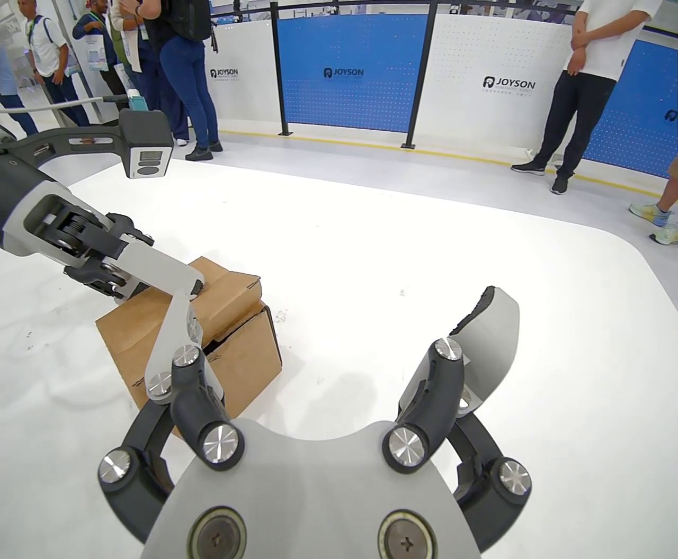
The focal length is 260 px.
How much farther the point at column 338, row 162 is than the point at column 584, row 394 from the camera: 217.5 centimetres.
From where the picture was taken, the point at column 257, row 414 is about 19.3 centimetres away.
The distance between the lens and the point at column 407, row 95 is 236.0 centimetres.
